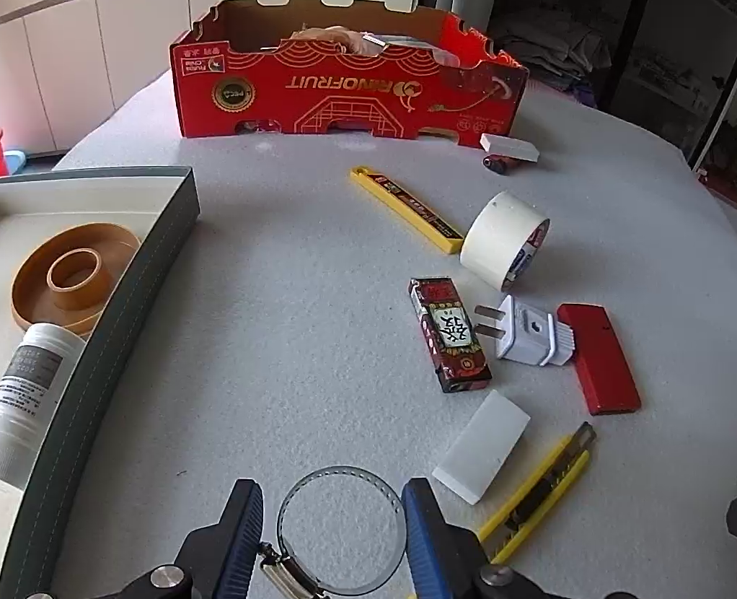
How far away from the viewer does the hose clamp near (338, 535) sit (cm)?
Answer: The distance between the lens and the hose clamp near (338, 535) is 15.1 cm.
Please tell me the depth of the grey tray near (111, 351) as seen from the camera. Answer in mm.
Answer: The distance between the lens and the grey tray near (111, 351) is 171 mm.
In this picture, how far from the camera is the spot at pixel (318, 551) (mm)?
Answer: The spot at pixel (318, 551) sits 145 mm from the camera.
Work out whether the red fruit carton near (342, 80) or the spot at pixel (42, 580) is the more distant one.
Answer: Comparing the red fruit carton near (342, 80) with the spot at pixel (42, 580), the object at greater depth is the red fruit carton near (342, 80).
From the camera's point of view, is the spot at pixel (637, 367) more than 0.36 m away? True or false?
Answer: False
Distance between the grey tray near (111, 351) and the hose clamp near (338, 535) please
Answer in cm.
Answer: The hose clamp near (338, 535) lies at a distance from the grey tray near (111, 351) of about 12.6 cm.
